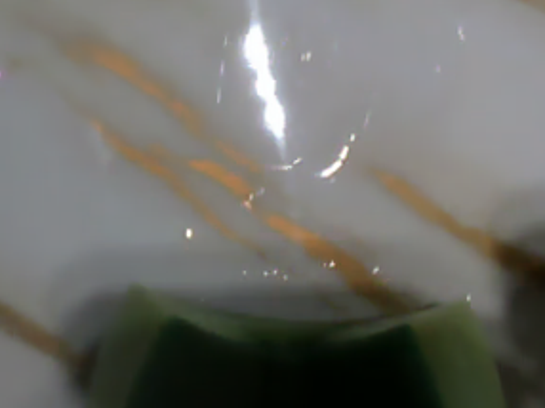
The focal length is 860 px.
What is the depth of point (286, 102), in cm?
22.5
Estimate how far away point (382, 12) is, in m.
0.222
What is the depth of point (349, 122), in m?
0.224
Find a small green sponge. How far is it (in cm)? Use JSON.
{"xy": [214, 380], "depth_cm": 18.3}
